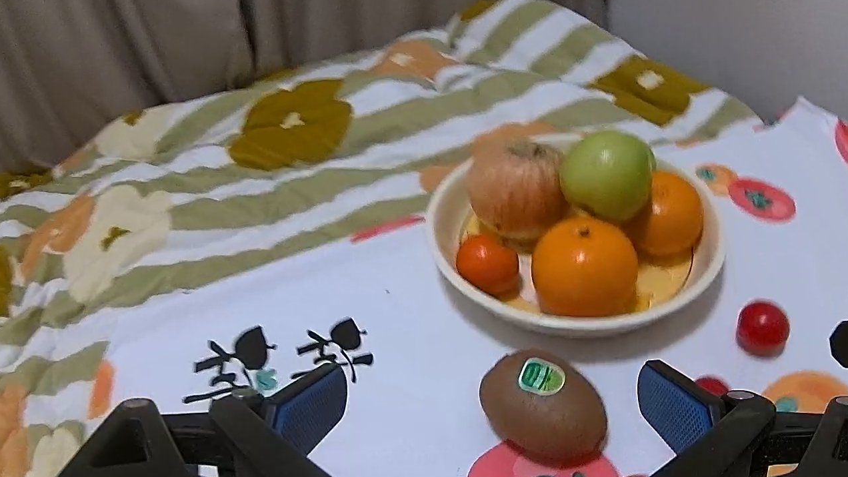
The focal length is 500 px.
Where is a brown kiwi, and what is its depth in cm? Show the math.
Pixel: (543, 407)
Endpoints: (514, 447), (579, 373)
Apparent span = √((579 - 514)² + (447 - 373)²) = 98 px
True span ≈ 4.7 cm
Depth = focal length · true span / apparent span = 500 · 4.7 / 98 = 24.0 cm
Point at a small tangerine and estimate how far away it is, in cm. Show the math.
Pixel: (488, 265)
Endpoints: (459, 245), (519, 284)
Apparent span = √((519 - 459)² + (284 - 245)²) = 72 px
True span ≈ 4.3 cm
Depth = focal length · true span / apparent span = 500 · 4.3 / 72 = 29.9 cm
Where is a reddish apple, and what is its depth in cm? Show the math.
Pixel: (517, 190)
Endpoints: (472, 160), (565, 213)
Apparent span = √((565 - 472)² + (213 - 160)²) = 107 px
True span ≈ 6.9 cm
Depth = focal length · true span / apparent span = 500 · 6.9 / 107 = 32.2 cm
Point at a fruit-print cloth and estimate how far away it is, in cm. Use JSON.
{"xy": [393, 327], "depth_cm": 30.7}
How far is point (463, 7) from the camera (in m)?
1.305
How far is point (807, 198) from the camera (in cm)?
37.4
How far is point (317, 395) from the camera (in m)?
0.120
